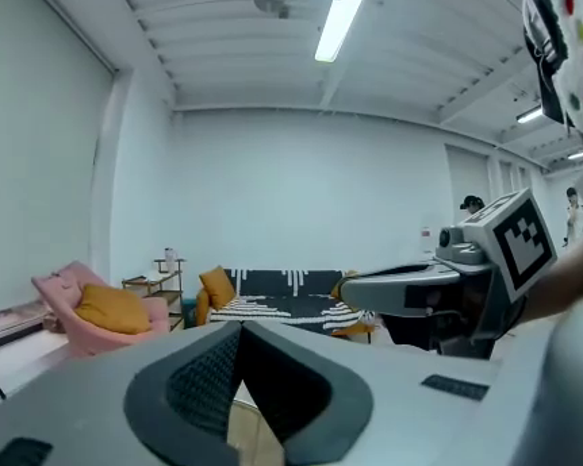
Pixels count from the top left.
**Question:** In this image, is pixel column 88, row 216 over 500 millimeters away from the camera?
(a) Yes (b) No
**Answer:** a

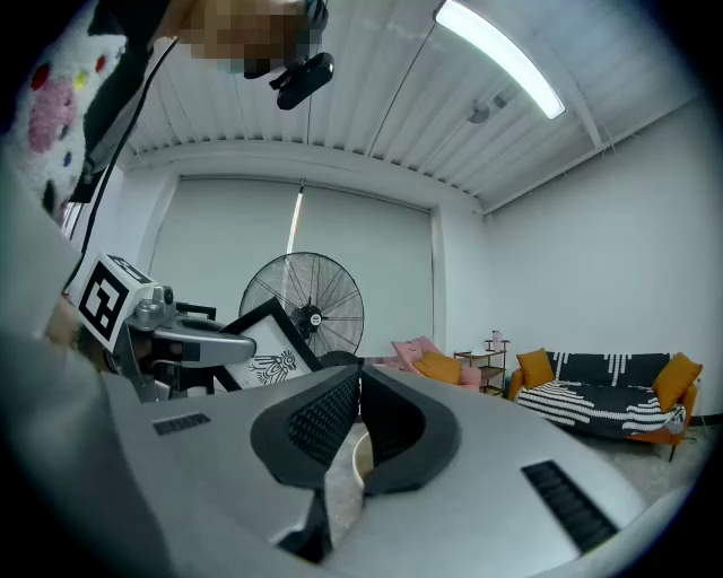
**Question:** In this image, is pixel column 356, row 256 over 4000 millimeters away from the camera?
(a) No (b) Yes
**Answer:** a

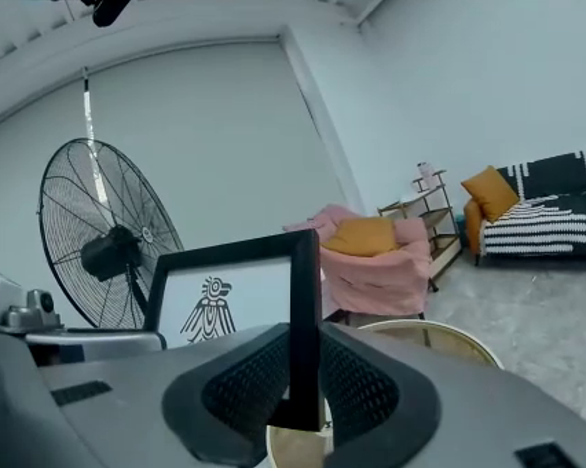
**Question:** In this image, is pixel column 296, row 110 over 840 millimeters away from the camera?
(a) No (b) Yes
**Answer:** b

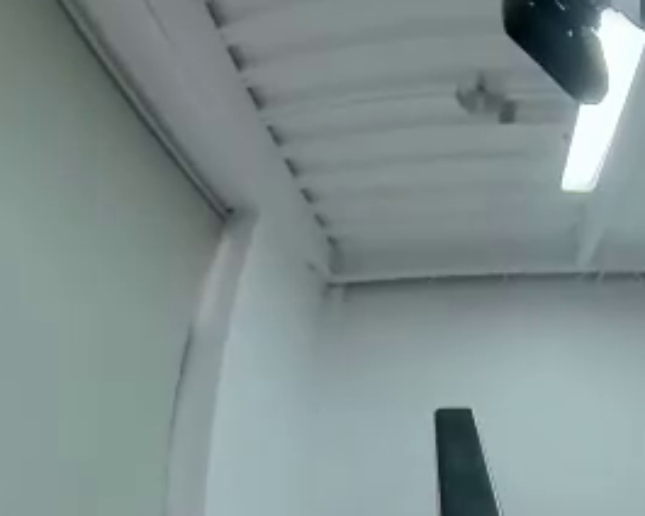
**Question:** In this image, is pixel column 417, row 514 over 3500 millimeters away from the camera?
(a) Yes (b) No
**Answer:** b

